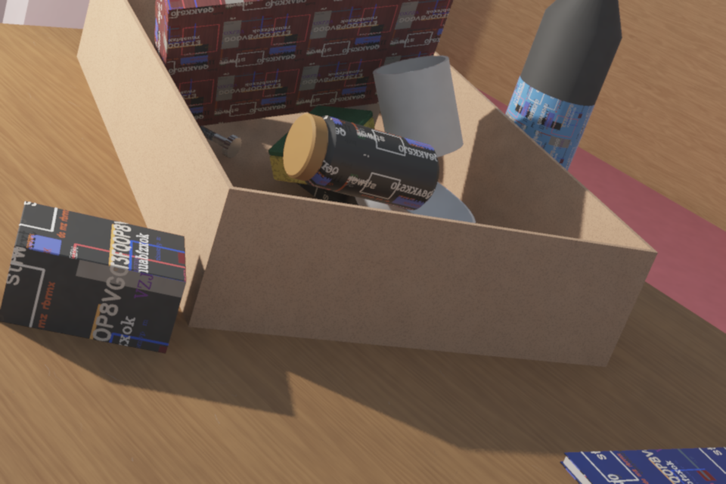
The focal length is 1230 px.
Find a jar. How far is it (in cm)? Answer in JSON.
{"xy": [361, 162], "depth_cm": 103.1}
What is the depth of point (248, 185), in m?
1.241
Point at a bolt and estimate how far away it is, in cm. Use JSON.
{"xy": [226, 144], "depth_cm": 128.0}
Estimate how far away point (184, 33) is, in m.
1.108
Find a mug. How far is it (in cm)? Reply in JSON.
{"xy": [420, 102], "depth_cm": 116.8}
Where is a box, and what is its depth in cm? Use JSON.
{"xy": [94, 278], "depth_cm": 87.0}
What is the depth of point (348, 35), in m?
1.176
